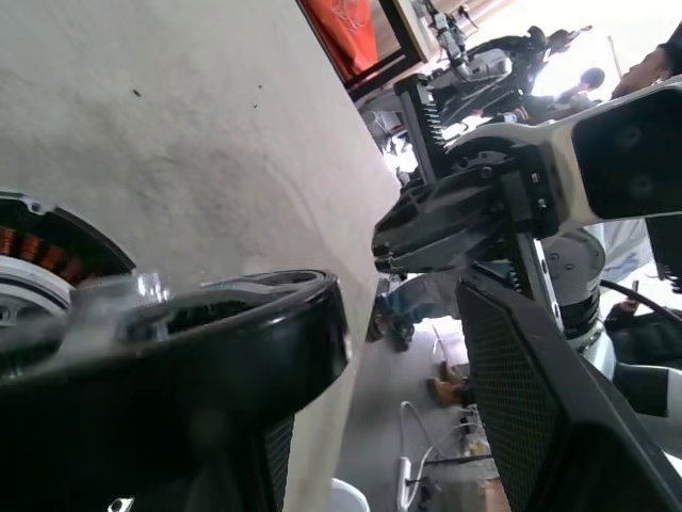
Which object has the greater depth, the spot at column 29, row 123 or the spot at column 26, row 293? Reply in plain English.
Comparing how far the spot at column 29, row 123 and the spot at column 26, row 293 are from the camera, the farther is the spot at column 29, row 123.

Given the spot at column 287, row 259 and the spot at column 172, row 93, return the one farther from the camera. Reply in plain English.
In terms of distance to the camera, between the spot at column 287, row 259 and the spot at column 172, row 93 the larger belongs to the spot at column 287, row 259.

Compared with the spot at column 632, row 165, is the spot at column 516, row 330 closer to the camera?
Yes

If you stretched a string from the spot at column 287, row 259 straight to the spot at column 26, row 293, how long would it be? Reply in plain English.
In the real scene, the spot at column 287, row 259 and the spot at column 26, row 293 are separated by 16.9 centimetres, point to point.

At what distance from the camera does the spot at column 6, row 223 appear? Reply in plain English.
The spot at column 6, row 223 has a depth from the camera of 11.3 centimetres.

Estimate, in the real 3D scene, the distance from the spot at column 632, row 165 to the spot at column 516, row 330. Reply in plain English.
From the spot at column 632, row 165 to the spot at column 516, row 330 it is 10.8 centimetres.

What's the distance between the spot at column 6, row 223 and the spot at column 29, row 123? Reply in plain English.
The segment joining the spot at column 6, row 223 and the spot at column 29, row 123 has a length of 5.8 centimetres.

